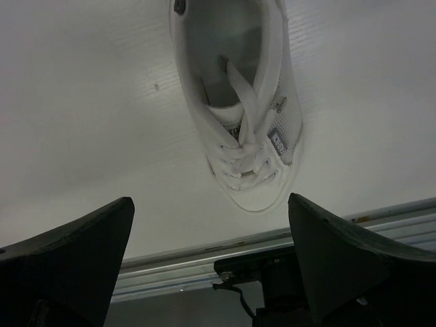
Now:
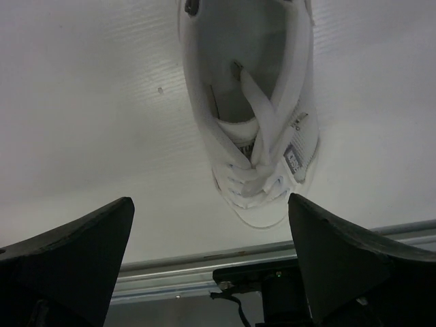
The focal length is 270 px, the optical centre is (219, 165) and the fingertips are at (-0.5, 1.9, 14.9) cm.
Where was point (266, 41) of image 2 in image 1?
[248, 36]
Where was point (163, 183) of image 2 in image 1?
[162, 177]
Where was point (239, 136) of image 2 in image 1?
[227, 119]
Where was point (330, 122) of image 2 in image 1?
[313, 110]
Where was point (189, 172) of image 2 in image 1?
[186, 164]
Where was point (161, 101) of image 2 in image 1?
[157, 96]
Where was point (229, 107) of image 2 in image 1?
[218, 96]
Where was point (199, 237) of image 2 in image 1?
[200, 228]
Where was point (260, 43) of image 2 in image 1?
[242, 39]
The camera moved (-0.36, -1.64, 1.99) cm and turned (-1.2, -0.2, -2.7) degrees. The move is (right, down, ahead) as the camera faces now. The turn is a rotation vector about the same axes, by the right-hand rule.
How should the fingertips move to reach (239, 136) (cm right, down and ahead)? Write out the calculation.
Same point in image 1: (227, 119)
Lens distortion: small
With the camera's turn undone = (227, 119) rotated by (1.2, 0.2, 2.7) degrees = (230, 114)
Parallax in y = 114 − 136 = -22 px
Pixels from centre = 114 − 165 = -51 px
Depth = (focal length × move down − pixels from centre × move ahead) / parallax = (270 × (-1.64) − (-51) × 1.99) / (-22) = (-442.8 − (-101.49)) / (-22) = -341.31 / (-22) = 15.5 cm
Right of the camera = (x − centre x) × depth / focal length = (239 − 219) × 15.5 / 270 = 1.1 cm
Down from the camera = (y − centre y) × depth / focal length = (136 − 165) × 15.5 / 270 = -1.7 cm
From the fingertips = (right, down, depth) − fingertips = (1.1, -1.7, 15.5) − (-0.5, 1.9, 14.9) = (1.6, -3.6, 0.6) cm
Between the fingers? no
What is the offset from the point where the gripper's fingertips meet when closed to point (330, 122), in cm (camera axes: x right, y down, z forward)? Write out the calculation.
Same point in image 1: (313, 110)
Lens distortion: small
With the camera's turn undone = (313, 110) rotated by (1.2, 0.2, 2.7) degrees = (317, 109)
Parallax in x = 317 − 330 = -13 px
Pixels from centre = 317 − 219 = 98 px
Depth = (focal length × move right − pixels from centre × move ahead) / parallax = (270 × (-0.36) − 98 × 1.99) / (-13) = (-97.2 − 195.02) / (-13) = -292.22 / (-13) = 22.5 cm
Right of the camera = (x − centre x) × depth / focal length = (330 − 219) × 22.5 / 270 = 9.2 cm
Down from the camera = (y − centre y) × depth / focal length = (122 − 165) × 22.5 / 270 = -3.6 cm
From the fingertips = (right, down, depth) − fingertips = (9.2, -3.6, 22.5) − (-0.5, 1.9, 14.9) = (9.7, -5.5, 7.6) cm
Between the fingers? no
